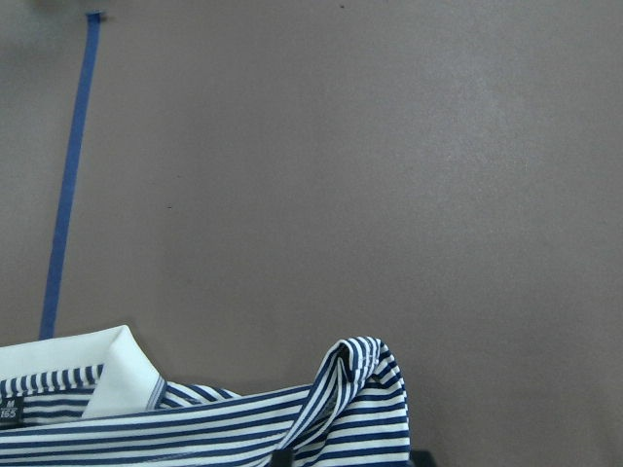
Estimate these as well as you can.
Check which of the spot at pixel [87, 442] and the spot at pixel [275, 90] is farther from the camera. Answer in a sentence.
Of the two, the spot at pixel [87, 442] and the spot at pixel [275, 90], the farther is the spot at pixel [275, 90].
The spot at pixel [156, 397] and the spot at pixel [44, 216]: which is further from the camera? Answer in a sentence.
Of the two, the spot at pixel [156, 397] and the spot at pixel [44, 216], the farther is the spot at pixel [44, 216].
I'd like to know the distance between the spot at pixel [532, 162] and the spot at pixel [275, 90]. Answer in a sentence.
The vector from the spot at pixel [532, 162] to the spot at pixel [275, 90] has a length of 16.4 cm.
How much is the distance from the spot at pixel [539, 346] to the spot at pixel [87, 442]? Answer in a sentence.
Measured point to point, the spot at pixel [539, 346] and the spot at pixel [87, 442] are 23.8 cm apart.
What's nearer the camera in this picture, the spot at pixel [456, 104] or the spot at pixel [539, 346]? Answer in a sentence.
Comparing how far the spot at pixel [456, 104] and the spot at pixel [539, 346] are from the camera, the nearer is the spot at pixel [539, 346].
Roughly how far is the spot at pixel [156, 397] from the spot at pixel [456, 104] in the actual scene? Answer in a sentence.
The distance separating the spot at pixel [156, 397] and the spot at pixel [456, 104] is roughly 24.2 cm.
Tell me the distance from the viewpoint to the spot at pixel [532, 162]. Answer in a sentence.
The range from the camera to the spot at pixel [532, 162] is 25.6 cm.
